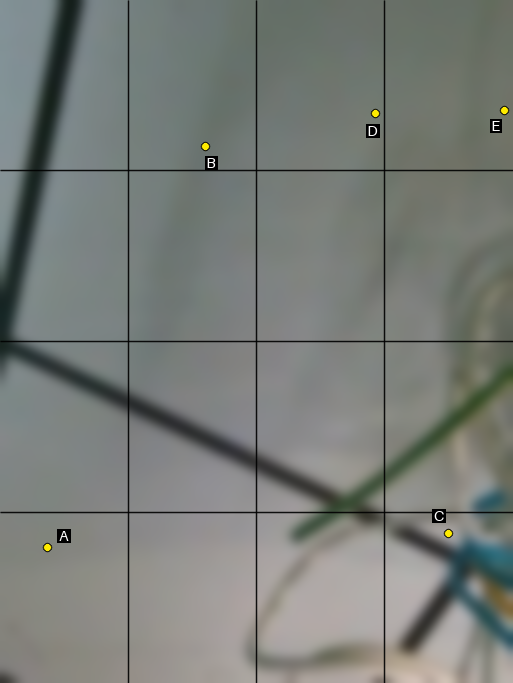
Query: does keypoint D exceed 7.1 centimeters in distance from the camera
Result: Yep
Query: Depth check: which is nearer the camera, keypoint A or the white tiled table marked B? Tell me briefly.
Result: The nearer one is the white tiled table marked B.
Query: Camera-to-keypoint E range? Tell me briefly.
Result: Roughly 14.3 centimeters from the viewpoint.
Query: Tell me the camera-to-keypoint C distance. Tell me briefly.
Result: Maybe 17.9 centimeters.
